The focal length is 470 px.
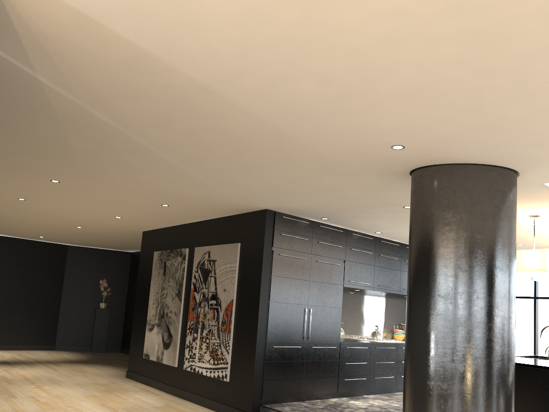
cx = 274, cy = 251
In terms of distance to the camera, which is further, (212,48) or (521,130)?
(521,130)

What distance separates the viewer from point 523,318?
30.4 feet

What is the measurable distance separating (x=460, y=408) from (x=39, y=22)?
3.75 meters

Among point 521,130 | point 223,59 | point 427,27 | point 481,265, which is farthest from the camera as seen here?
point 481,265

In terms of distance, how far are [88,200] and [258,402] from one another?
3572 millimetres

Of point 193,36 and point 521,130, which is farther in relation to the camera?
point 521,130

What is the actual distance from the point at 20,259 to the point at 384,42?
38.4 ft

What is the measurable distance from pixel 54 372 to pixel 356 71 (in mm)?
8289

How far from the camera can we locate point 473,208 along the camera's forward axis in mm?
3862

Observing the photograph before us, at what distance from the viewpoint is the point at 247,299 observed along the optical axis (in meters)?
6.27

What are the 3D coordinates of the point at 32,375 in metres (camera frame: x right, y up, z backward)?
(-4.20, -2.15, -8.23)

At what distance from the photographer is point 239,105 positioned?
3.12 m

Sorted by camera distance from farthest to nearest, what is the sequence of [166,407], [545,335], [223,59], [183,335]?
[545,335], [183,335], [166,407], [223,59]

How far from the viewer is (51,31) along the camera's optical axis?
7.89 feet

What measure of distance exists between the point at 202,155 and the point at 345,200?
1957 millimetres

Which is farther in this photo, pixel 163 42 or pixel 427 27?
pixel 163 42

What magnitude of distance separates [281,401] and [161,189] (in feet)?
10.3

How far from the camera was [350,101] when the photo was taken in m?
2.93

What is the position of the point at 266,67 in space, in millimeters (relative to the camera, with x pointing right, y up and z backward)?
(-46, 1010, -2606)

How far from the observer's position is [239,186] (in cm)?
521

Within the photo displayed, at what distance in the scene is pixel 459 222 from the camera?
3865mm

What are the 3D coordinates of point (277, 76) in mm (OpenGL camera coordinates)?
(20, 994, -2698)

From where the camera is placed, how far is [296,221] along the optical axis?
257 inches
